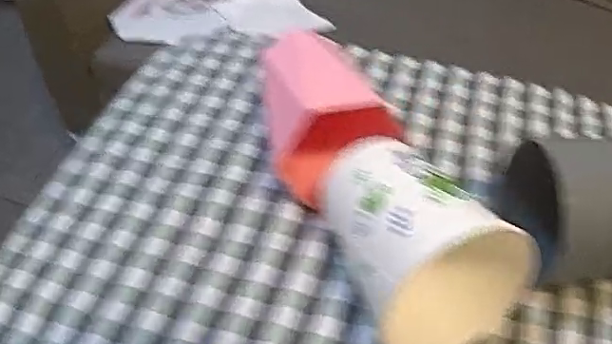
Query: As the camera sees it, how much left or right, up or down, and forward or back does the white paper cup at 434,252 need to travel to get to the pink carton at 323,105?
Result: Left 4.1 centimetres; up 6.8 centimetres; forward 5.9 centimetres
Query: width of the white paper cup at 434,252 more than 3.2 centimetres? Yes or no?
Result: Yes
